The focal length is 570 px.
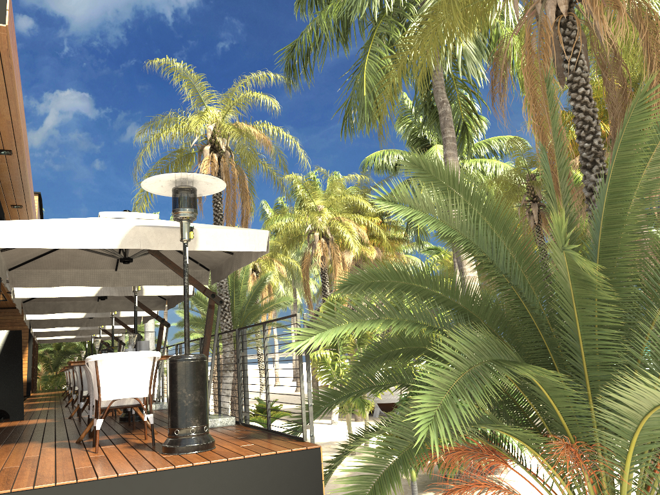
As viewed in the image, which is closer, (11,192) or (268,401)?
(268,401)

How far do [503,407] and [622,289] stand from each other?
1.48 meters

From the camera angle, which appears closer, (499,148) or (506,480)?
(506,480)

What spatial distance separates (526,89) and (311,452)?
5.21 meters

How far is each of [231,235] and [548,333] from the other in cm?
292

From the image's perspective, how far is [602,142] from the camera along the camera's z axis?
56.6 ft

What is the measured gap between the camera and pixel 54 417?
8701 mm

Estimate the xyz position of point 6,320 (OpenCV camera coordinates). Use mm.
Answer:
(-10942, 2846, 19345)

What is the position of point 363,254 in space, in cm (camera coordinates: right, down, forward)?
(136, 72, 2334)

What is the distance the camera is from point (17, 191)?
7.34 m

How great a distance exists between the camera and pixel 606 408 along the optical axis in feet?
14.7

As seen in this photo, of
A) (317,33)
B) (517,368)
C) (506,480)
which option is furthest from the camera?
(317,33)

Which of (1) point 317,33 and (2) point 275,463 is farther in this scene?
(1) point 317,33

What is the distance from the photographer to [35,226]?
4.70 metres

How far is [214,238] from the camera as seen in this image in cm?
532

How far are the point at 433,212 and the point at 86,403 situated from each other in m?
6.80

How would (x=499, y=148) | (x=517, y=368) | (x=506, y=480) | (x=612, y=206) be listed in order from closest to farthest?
(x=517, y=368) < (x=612, y=206) < (x=506, y=480) < (x=499, y=148)

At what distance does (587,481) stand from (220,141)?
1759cm

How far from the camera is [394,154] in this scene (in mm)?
29620

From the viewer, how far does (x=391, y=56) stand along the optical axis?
328 inches

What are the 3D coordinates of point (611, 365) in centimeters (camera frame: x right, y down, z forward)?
(232, 106, 472)

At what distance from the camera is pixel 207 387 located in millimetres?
4489

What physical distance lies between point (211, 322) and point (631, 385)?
4186 mm
